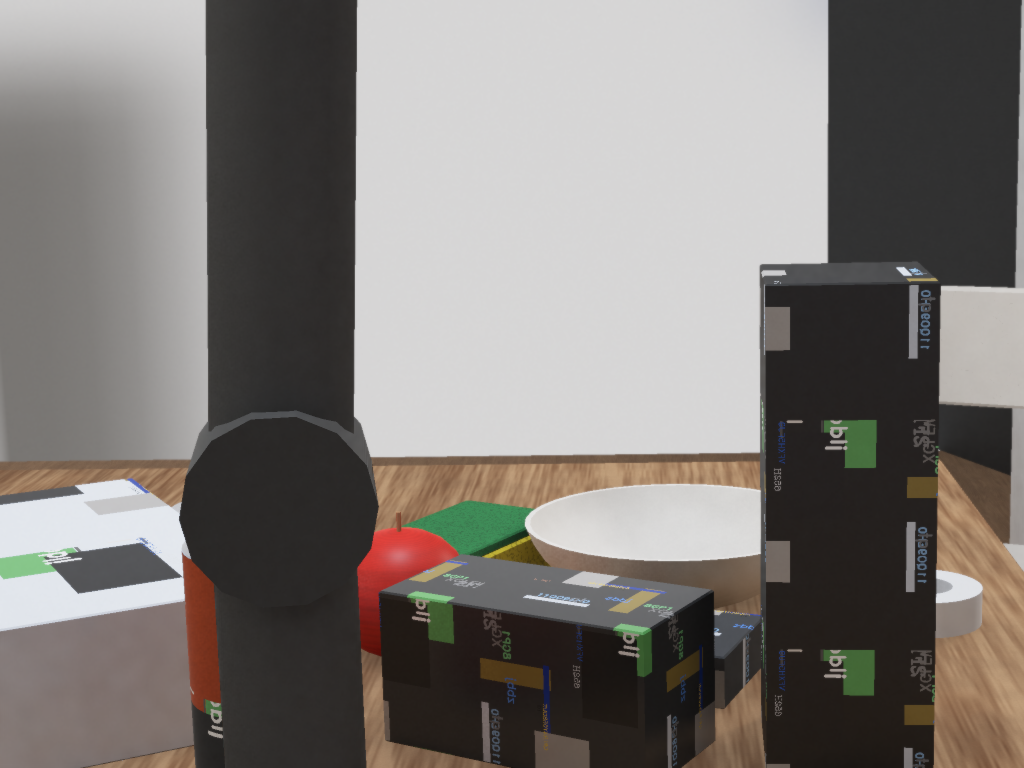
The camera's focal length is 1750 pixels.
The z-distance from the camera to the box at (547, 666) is 74 centimeters.
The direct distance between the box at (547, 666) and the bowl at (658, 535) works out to 33 centimeters.
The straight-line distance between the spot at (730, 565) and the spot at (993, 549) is 24 centimeters.
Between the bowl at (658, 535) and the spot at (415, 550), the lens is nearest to the spot at (415, 550).
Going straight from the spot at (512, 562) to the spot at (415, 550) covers 8 centimeters.
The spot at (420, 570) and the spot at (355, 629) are 29 centimeters apart.
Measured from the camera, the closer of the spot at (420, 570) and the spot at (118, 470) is the spot at (420, 570).
